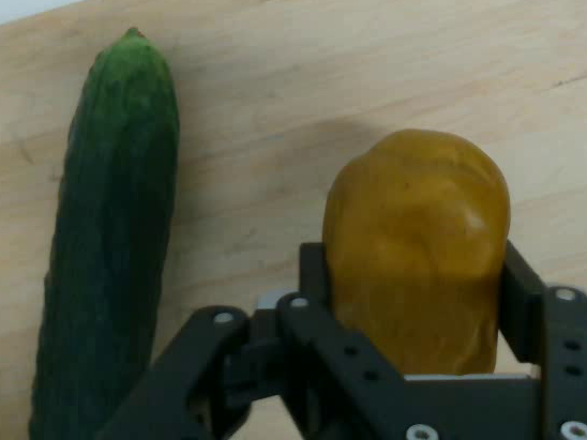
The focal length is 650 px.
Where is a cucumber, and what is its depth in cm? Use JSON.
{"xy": [116, 194], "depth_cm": 22.1}
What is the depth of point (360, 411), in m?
0.099
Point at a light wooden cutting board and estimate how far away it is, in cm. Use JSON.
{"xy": [306, 50], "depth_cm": 24.6}
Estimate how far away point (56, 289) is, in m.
0.224
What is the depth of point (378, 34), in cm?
24.4
